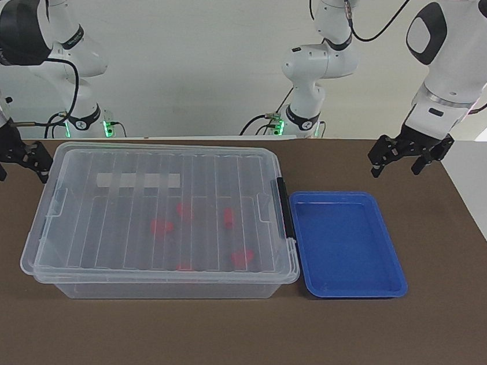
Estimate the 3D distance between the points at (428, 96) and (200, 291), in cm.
64.1
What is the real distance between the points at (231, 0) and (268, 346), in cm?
134.6
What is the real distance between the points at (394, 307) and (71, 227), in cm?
82.5
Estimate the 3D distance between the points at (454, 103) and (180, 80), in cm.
137.1
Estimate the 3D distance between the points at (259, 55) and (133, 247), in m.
1.279
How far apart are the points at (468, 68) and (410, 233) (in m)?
0.627
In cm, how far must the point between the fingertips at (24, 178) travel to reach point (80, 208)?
14.8
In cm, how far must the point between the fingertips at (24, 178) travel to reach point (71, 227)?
15.1
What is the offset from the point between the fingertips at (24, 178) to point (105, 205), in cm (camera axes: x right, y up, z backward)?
14.3, -5.6, -11.0
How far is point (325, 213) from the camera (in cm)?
107.1
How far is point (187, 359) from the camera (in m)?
0.826
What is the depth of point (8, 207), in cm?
106.5
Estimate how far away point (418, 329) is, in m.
0.877
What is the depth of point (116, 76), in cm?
174.3
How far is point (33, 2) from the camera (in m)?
0.557
